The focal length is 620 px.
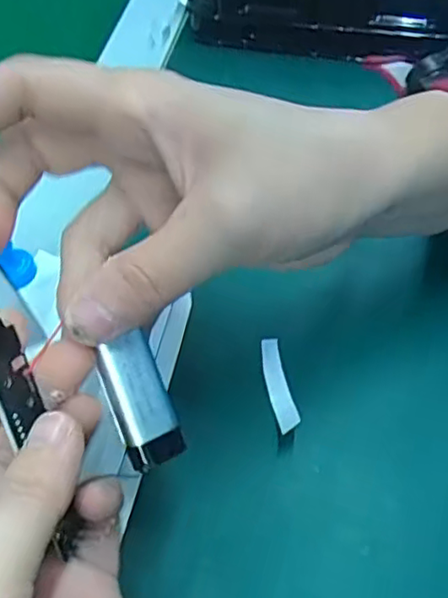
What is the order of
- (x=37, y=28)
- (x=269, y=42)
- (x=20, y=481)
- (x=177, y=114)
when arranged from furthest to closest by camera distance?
(x=37, y=28), (x=269, y=42), (x=177, y=114), (x=20, y=481)

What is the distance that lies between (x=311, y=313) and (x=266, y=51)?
190mm

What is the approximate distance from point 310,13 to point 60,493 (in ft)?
0.992

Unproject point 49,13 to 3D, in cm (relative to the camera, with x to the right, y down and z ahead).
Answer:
(-30.7, -50.4, 109.5)

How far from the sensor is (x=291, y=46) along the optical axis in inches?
14.57

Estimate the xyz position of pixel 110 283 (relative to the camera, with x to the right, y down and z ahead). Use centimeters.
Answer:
(-3.0, -0.4, 16.9)

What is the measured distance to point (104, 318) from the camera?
17.1 centimetres

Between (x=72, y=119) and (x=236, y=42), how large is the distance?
22.7 centimetres

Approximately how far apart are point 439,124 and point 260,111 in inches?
2.59

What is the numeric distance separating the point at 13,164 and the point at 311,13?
0.228 metres

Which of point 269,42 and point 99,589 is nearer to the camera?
point 99,589

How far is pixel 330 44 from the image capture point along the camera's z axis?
361 millimetres

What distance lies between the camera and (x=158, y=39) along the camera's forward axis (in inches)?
15.02

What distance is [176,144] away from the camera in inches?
6.90

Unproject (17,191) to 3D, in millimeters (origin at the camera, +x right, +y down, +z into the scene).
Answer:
(-65, -34, 198)

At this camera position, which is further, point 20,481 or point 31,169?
point 31,169

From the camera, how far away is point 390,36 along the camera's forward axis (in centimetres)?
34.9

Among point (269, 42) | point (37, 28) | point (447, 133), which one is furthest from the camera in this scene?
point (37, 28)

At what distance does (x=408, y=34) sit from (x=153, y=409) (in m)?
0.275

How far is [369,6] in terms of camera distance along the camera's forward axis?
0.340m

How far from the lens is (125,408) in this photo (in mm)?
184

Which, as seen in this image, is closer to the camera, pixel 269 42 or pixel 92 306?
pixel 92 306

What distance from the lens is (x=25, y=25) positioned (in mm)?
1096
